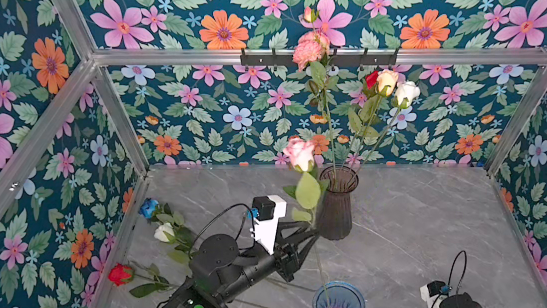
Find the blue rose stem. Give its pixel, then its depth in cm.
(150, 209), 105.7 cm
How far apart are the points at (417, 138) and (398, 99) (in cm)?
41.5
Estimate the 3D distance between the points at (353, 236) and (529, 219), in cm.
52.8
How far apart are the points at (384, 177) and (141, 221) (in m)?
0.770
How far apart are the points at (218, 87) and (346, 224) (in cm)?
52.4
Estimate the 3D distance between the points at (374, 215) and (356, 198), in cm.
7.7
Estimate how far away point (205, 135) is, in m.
1.160
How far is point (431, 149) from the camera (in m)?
1.211
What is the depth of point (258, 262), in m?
0.598
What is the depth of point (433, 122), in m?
1.133
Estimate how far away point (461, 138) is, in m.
1.180
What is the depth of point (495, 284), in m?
0.958
